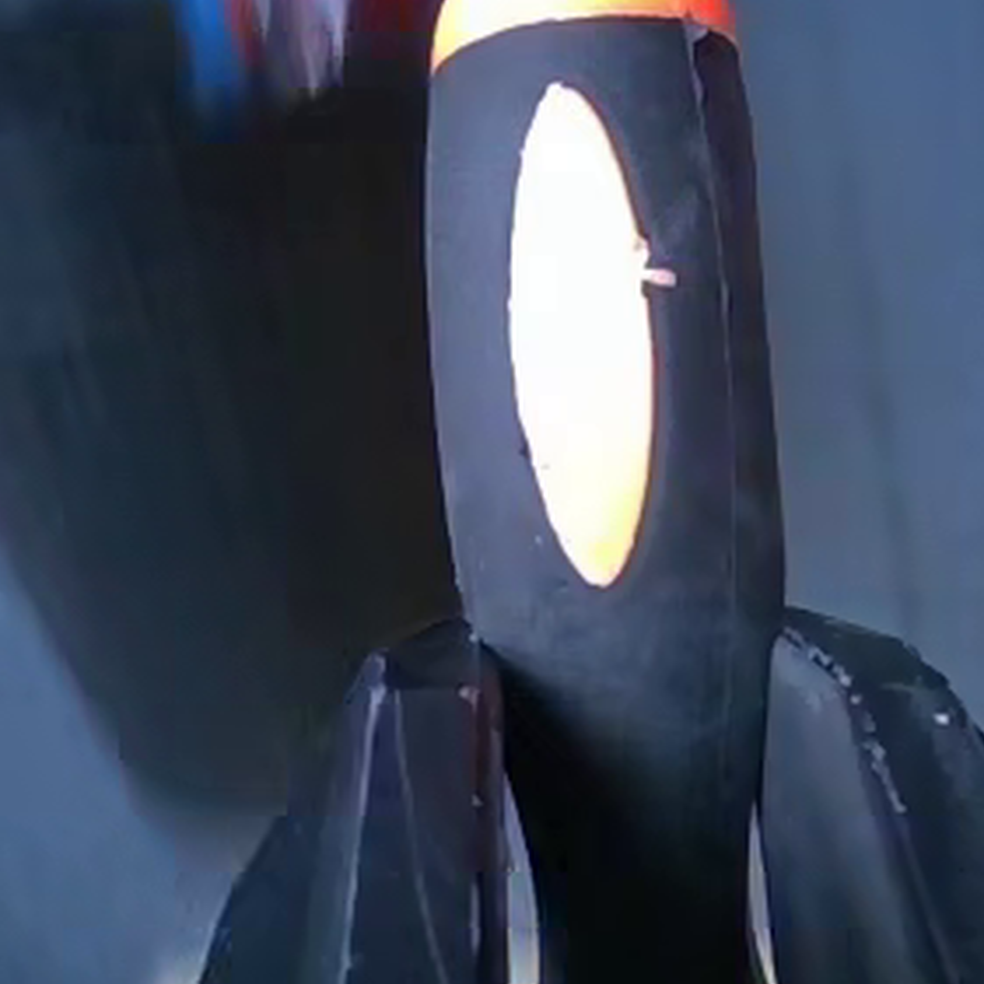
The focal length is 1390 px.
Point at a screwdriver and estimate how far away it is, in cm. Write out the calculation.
Location: (597, 499)
Edge pixels: (474, 623), (781, 598)
Size in pixels = sqrt((781 - 474)**2 + (623 - 598)**2) = 308 px
Real size ~ 2.1 cm
Depth = focal length * real size / size in pixels = 1390 * 2.1 / 308 = 9.5 cm
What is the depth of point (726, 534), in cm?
9.2
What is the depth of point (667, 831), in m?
0.10
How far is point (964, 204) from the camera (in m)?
0.22
